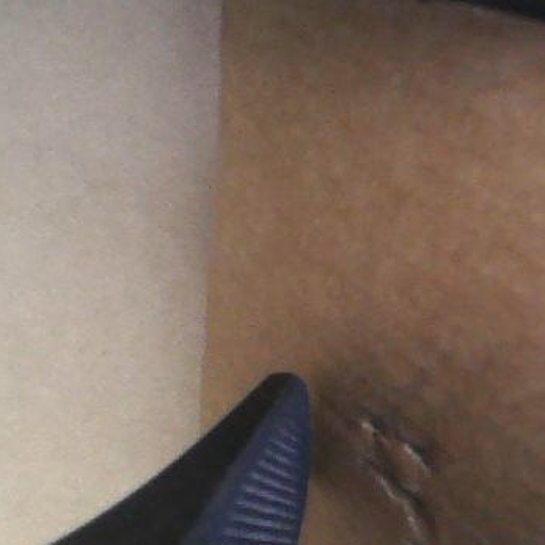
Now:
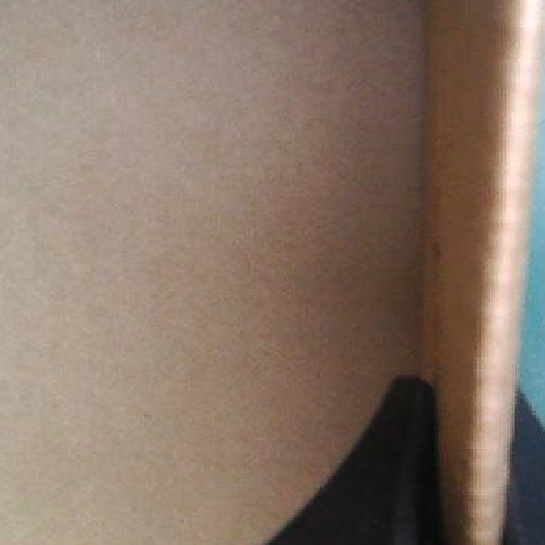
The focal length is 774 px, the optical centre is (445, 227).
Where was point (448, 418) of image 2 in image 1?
on the gripper
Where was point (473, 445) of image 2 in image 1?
moved
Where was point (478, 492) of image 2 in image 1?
moved
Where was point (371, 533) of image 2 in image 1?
on the gripper
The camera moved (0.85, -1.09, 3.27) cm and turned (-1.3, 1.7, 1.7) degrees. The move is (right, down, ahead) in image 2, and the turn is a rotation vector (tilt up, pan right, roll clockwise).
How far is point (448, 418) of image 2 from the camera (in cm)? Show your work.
In image 1: it moves with the camera, so can't triangulate
Depth ≈ 10.5 cm
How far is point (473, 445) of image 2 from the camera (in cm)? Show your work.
In image 1: it moved, so can't triangulate
Depth ≈ 9.1 cm
